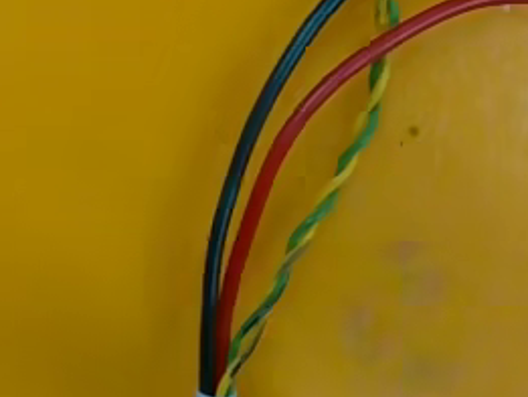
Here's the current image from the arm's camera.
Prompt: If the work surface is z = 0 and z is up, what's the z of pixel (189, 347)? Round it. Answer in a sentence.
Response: It's 0.00 metres up.

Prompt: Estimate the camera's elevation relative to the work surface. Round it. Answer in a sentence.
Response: The camera is at 0.09 metres.

